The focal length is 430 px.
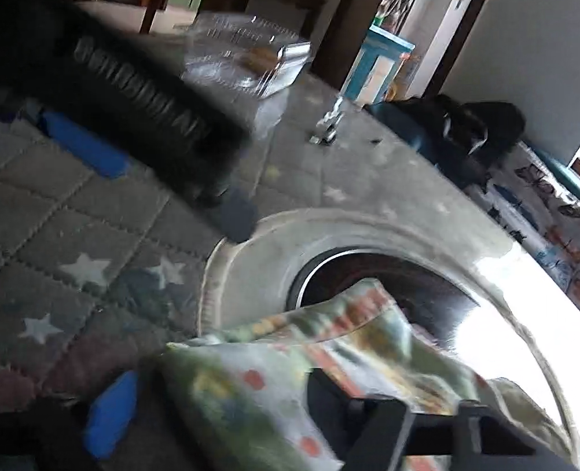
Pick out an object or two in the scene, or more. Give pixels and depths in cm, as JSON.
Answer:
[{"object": "cloth", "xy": [279, 381], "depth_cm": 16.9}]

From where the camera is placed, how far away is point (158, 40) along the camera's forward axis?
56.8 centimetres

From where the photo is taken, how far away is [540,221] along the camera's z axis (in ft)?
5.22

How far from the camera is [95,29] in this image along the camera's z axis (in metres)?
0.08

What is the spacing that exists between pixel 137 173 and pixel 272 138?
17.6 cm

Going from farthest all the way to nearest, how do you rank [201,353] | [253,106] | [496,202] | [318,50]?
[318,50]
[496,202]
[253,106]
[201,353]

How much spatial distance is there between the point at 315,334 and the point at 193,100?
14.9 centimetres

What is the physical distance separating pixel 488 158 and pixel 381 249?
5.505 ft

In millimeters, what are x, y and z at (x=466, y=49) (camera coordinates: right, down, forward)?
(947, -972, 1970)

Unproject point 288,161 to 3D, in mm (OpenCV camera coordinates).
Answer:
(0, -67, 390)

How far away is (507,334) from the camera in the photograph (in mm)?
328

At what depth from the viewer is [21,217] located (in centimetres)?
19.9

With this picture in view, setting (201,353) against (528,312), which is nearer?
(201,353)

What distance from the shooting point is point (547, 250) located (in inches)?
59.24

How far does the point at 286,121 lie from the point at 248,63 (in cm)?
9.1

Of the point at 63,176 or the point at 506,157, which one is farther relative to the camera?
the point at 506,157

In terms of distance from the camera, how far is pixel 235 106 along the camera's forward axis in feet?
1.48

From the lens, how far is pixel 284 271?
26.4cm
